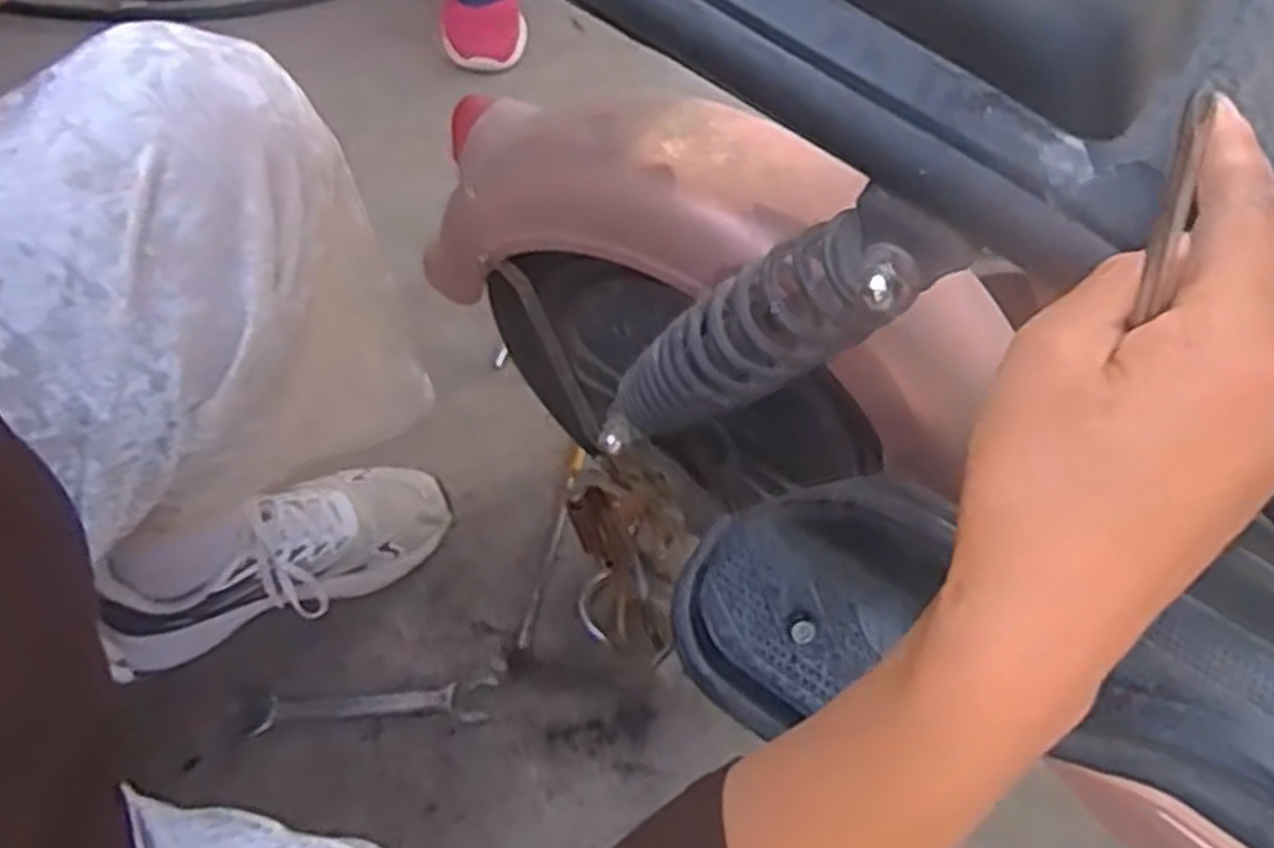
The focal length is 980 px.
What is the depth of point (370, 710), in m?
0.743
